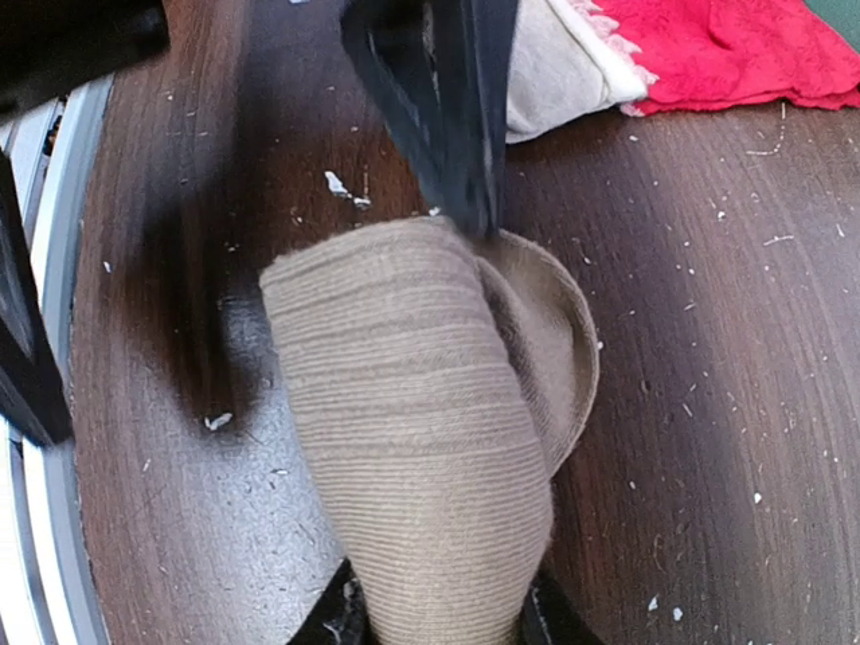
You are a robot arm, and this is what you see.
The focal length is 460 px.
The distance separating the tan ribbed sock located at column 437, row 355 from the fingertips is 5.5 cm.
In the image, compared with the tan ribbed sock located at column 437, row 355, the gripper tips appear lower.
